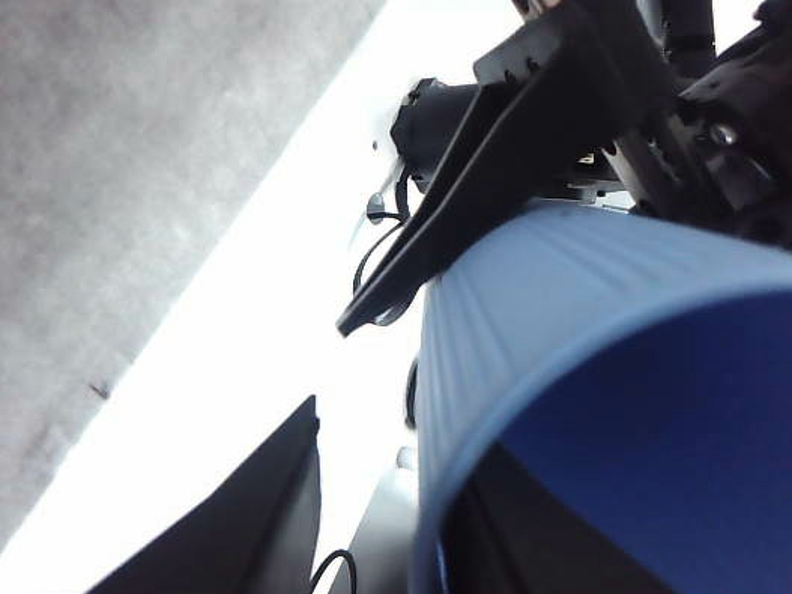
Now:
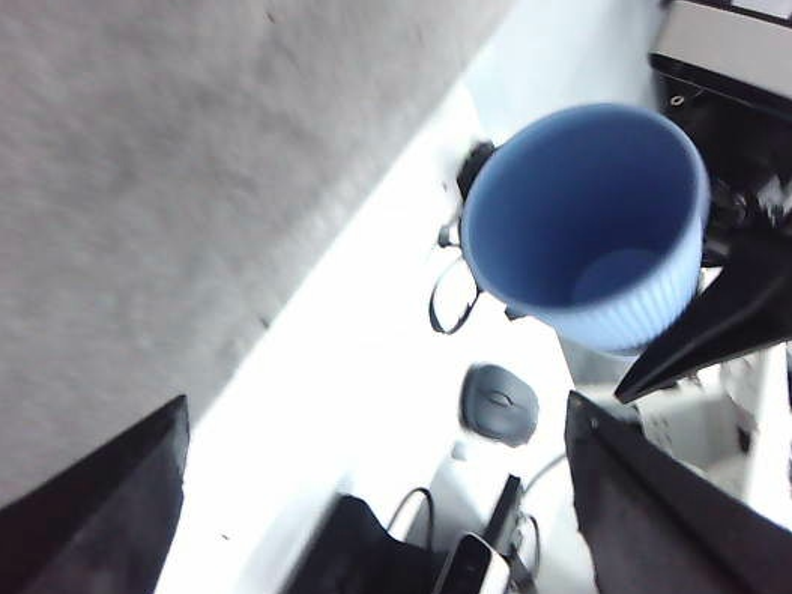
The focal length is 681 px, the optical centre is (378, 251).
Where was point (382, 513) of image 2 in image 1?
hidden
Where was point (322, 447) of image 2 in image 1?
hidden
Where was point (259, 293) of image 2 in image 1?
[85, 355]
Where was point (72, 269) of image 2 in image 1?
out of view
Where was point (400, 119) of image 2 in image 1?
[302, 69]
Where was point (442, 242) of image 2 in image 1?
[373, 213]
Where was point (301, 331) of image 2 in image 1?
[164, 386]
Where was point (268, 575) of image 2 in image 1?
out of view
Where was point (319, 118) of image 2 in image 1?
[168, 86]
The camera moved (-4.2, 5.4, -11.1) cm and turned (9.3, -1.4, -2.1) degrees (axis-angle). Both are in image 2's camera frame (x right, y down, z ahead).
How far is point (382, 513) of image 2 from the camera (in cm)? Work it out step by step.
Same point in image 1: hidden, so can't triangulate
Depth by eye ≈ 45.3 cm
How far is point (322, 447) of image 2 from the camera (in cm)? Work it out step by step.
Same point in image 1: hidden, so can't triangulate
Depth by eye ≈ 40.3 cm
